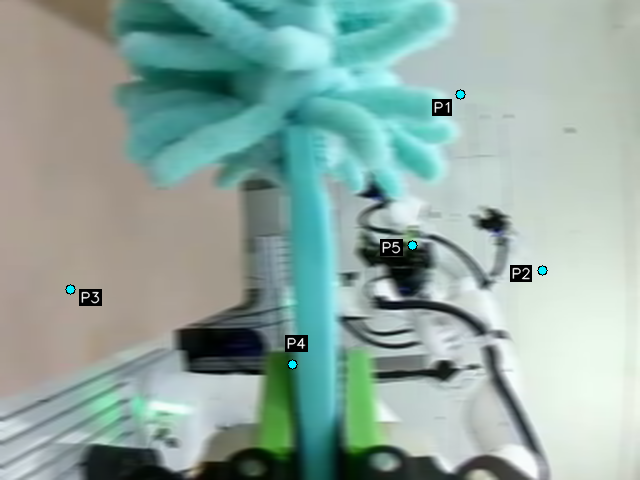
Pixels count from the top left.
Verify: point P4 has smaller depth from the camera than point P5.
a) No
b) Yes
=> b)
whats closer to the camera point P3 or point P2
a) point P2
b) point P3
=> b)
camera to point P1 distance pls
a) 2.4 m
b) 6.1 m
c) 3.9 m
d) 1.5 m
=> c)
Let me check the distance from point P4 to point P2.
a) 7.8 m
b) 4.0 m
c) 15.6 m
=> b)
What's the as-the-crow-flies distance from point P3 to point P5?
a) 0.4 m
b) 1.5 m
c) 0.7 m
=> c)
